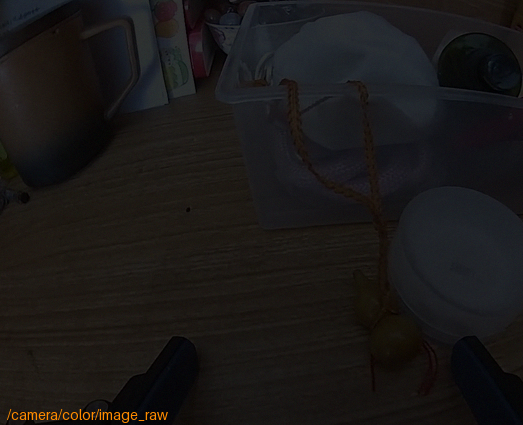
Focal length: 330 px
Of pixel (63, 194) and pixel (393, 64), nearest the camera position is pixel (393, 64).
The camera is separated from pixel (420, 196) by 12 cm.
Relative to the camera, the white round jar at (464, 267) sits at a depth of 10 cm.
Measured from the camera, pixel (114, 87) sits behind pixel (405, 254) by 12 cm.
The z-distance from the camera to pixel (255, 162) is 12 cm.
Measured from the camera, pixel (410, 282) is 10 cm away.
